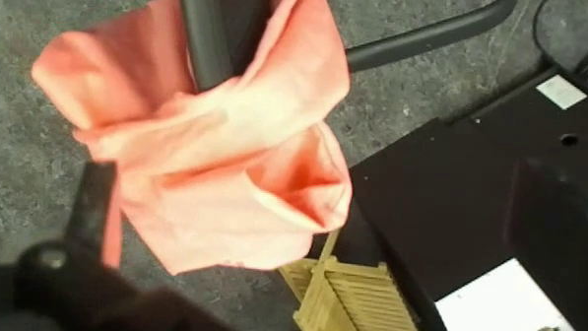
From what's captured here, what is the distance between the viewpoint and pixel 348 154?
1.890m

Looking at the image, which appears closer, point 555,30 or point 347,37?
point 347,37

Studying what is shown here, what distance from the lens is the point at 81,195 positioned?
0.444 ft

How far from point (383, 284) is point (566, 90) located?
64.8 cm

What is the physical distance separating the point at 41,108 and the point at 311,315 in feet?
2.839

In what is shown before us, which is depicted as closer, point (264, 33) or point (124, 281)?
point (124, 281)

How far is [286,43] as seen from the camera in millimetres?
453

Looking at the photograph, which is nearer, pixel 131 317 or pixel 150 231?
pixel 131 317

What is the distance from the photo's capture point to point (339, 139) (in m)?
1.849

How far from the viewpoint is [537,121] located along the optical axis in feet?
6.035

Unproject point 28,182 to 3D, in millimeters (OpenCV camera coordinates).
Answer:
(-600, 43, 1579)

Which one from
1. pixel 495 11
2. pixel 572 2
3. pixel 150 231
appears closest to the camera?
pixel 150 231

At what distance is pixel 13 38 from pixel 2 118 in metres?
0.193

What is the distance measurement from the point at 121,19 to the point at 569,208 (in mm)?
424

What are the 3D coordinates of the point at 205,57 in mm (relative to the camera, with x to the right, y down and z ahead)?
(-49, -60, 401)

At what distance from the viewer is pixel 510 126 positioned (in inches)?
72.92

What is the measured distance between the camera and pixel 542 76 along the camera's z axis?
1.949m

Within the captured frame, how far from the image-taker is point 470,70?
1883 millimetres

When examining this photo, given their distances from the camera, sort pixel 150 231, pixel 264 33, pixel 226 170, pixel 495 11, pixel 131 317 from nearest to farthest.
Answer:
pixel 131 317 → pixel 226 170 → pixel 264 33 → pixel 150 231 → pixel 495 11

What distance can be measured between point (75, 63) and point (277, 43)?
14.2cm

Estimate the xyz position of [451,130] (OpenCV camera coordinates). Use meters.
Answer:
(0.386, -0.092, 1.902)

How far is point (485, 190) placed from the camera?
174.1 cm

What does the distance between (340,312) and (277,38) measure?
1569mm
